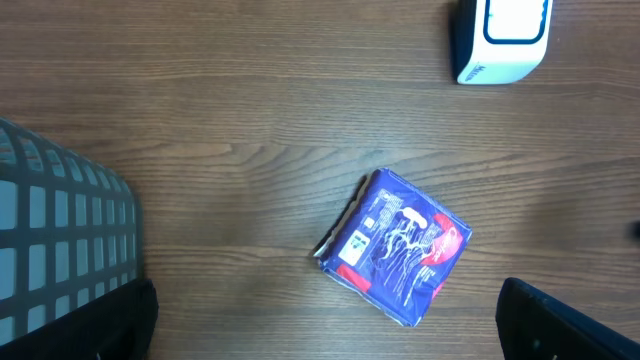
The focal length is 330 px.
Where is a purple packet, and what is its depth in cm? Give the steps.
Pixel: (390, 251)
Edge pixels: (362, 296), (428, 196)
Span in pixels = sqrt((428 - 362)^2 + (296 - 196)^2) = 120 px
Physical span ≈ 12.6 cm
Depth = focal length * physical span / span in pixels = 330 * 12.6 / 120 = 34.6 cm
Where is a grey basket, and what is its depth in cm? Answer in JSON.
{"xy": [70, 208], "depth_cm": 23.1}
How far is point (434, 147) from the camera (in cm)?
41.7
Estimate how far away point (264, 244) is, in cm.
39.0
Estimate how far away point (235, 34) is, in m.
0.417
